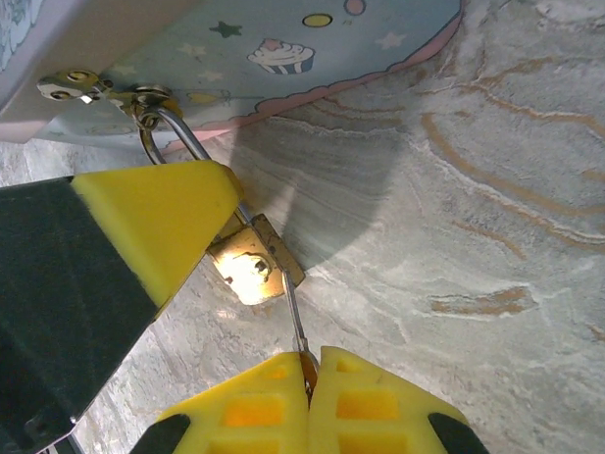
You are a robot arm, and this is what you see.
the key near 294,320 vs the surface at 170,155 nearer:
The key near 294,320
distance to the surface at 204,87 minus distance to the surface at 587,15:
4.0 centimetres
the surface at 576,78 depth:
7.8 centimetres
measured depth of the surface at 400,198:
10.7 centimetres
